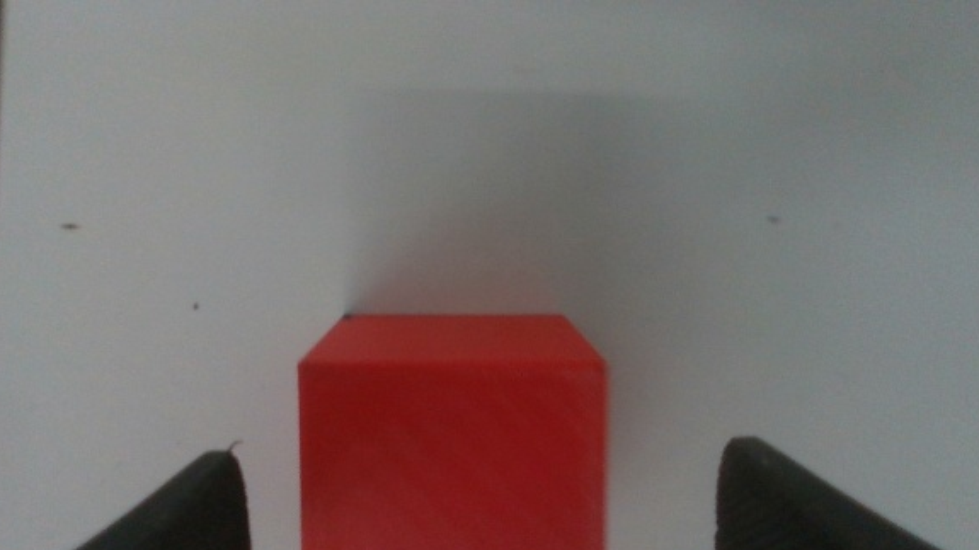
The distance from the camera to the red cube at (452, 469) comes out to 13 centimetres.
